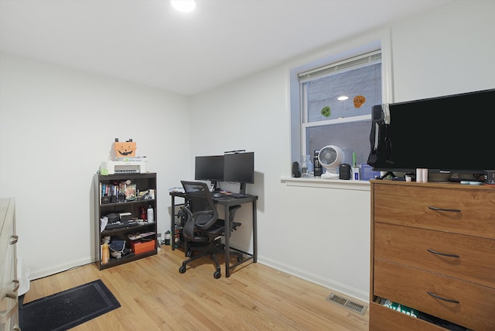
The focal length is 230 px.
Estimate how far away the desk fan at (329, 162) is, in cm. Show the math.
Edges: (331, 145), (331, 179)
Real size ≈ 34.5 cm
Size in pixels = 179 - 145 = 34 px
Distance from the camera = focal length · real size / size in pixels = 230 · 34.5 / 34 = 233.4 cm
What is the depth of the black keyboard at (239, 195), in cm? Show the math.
Edges: (227, 194), (251, 195)
Real size ≈ 31.0 cm
Size in pixels = √((251 - 227)² + (195 - 194)²) = 24 px
Distance from the camera = focal length · real size / size in pixels = 230 · 31.0 / 24 = 297.1 cm
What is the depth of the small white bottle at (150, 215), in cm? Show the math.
Edges: (150, 204), (150, 223)
Real size ≈ 25.5 cm
Size in pixels = 223 - 204 = 19 px
Distance from the camera = focal length · real size / size in pixels = 230 · 25.5 / 19 = 308.7 cm
